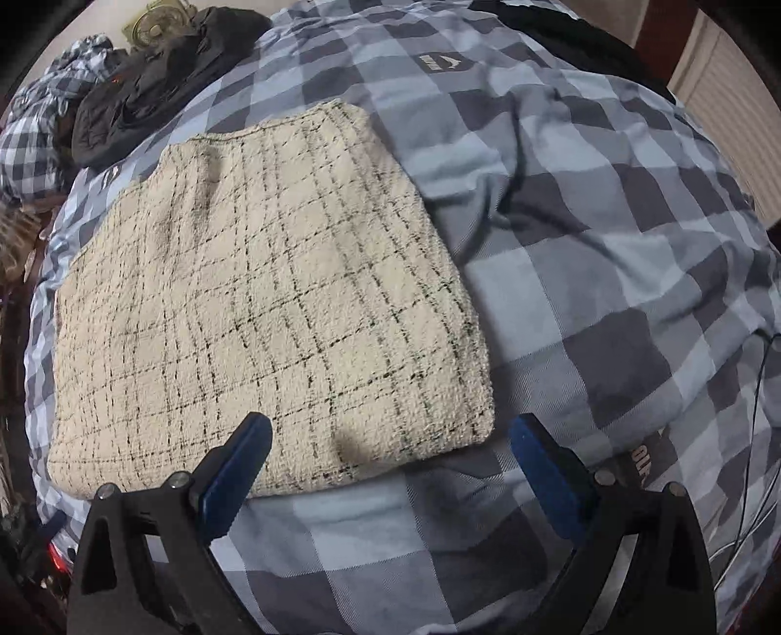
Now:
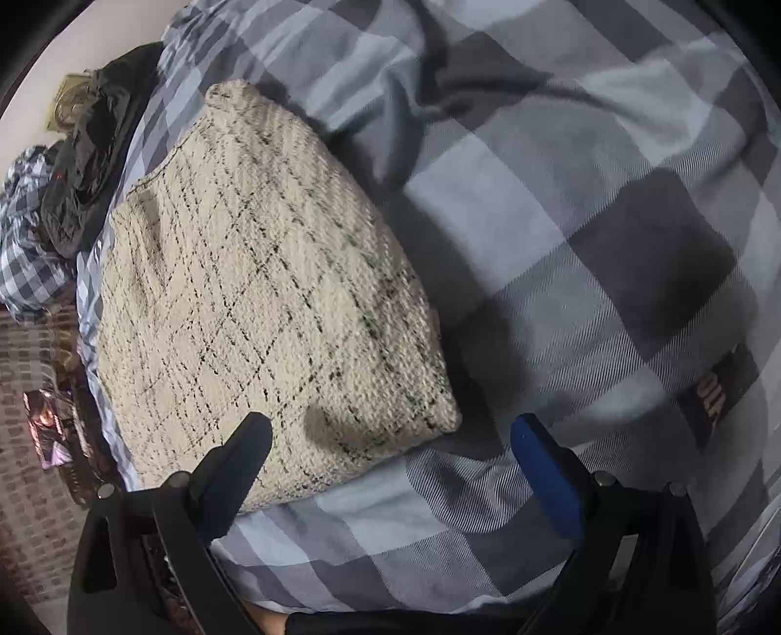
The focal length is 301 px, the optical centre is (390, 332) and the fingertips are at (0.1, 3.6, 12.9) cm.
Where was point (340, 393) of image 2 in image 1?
[418, 391]
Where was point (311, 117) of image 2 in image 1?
[411, 177]
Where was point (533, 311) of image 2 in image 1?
[530, 381]
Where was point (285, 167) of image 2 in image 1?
[392, 207]
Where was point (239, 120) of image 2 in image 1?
[359, 145]
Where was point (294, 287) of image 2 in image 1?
[383, 301]
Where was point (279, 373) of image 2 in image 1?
[340, 366]
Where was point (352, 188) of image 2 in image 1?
[446, 250]
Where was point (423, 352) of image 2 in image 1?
[483, 378]
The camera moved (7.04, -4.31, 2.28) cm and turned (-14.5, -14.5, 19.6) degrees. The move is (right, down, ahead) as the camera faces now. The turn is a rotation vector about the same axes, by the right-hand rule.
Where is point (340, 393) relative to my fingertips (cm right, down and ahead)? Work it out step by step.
Same point in image 1: (418, 391)
Lens distortion: small
Without the rotation = (418, 391) rotated by (14.5, 14.5, -19.6) degrees = (503, 289)
Disparity in x = 503 − 340 = 163 px
Pixels from centre = 503 − 390 = 113 px
Depth = (focal length × move right − pixels from centre × move ahead) / disparity = (301 × 7.04 − 113 × 2.28) / 163 = (2119.04 − 257.64) / 163 = 1861.4 / 163 = 11.4 cm
Right of the camera = (x − centre x) × depth / focal length = (340 − 390) × 11.4 / 301 = -1.9 cm
Down from the camera = (y − centre y) × depth / focal length = (393 − 332) × 11.4 / 301 = 2.3 cm
From the fingertips = (right, down, depth) − fingertips = (-1.9, 2.3, 11.4) − (0.1, 3.6, 12.9) = (-2.0, -1.3, -1.5) cm
Would the fingertips close on that exact spot? maybe
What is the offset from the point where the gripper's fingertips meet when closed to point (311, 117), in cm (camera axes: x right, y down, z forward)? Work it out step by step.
Same point in image 1: (411, 177)
Lens distortion: too large to triangulate
Depth by eye ≈ 17.0 cm
Right of the camera ≈ -5.7 cm
Down from the camera ≈ -15.5 cm
From the fingertips = (right, down, depth) − fingertips = (-5.7, -15.5, 17.0) − (0.1, 3.6, 12.9) = (-5.8, -19.1, 4.1) cm
Would the fingertips close on that exact spot? no
